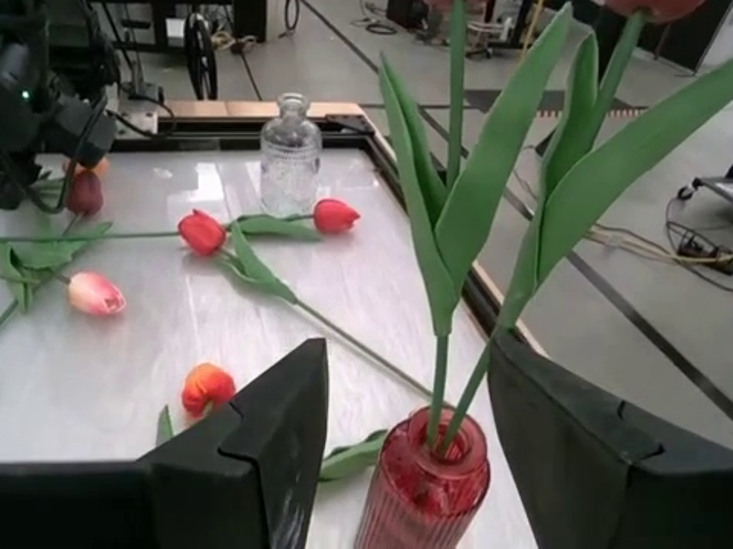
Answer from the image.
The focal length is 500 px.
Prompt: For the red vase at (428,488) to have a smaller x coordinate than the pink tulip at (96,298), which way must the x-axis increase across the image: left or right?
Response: left

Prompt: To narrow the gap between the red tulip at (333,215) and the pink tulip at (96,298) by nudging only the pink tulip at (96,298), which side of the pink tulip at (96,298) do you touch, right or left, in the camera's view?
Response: left

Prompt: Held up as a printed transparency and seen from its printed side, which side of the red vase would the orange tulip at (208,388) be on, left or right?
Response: left

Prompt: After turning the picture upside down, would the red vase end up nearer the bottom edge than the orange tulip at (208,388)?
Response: no

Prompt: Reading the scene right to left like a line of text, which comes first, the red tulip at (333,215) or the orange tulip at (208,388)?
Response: the red tulip

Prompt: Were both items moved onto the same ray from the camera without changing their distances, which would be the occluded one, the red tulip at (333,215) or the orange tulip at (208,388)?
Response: the red tulip

